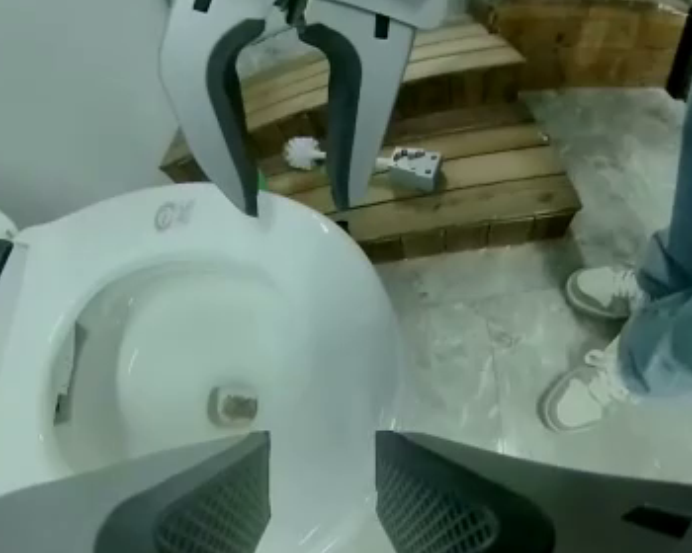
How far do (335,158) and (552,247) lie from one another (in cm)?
61.3

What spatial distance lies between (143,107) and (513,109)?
1.007 m

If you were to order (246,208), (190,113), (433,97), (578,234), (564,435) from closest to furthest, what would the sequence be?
1. (190,113)
2. (246,208)
3. (564,435)
4. (578,234)
5. (433,97)

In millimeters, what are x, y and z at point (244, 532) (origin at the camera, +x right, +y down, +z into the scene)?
(-36, 96, 86)

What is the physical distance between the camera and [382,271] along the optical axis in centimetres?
64.6

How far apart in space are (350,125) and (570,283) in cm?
58.6

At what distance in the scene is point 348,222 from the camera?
60.9 centimetres

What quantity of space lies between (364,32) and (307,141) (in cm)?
60.9

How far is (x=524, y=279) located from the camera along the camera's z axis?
0.560 metres

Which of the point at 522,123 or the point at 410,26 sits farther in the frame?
the point at 522,123

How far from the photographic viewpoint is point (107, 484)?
50 millimetres

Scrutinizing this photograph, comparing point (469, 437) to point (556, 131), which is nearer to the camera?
point (469, 437)

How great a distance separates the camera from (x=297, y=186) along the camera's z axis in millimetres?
696

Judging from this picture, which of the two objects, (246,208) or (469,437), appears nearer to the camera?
(246,208)

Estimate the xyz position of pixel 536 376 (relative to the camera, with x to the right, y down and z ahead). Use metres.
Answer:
(0.347, 0.177, 0.482)

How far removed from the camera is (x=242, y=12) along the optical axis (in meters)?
0.089

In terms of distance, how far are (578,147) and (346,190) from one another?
0.849m

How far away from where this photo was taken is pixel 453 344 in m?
0.549

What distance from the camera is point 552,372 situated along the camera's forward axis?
476 millimetres

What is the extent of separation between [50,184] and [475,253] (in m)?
0.913

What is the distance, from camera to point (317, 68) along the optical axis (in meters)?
0.761

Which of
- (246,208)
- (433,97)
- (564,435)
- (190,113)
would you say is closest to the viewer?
(190,113)

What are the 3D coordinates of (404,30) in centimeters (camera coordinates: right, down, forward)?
(2.5, -9.9, 10.1)
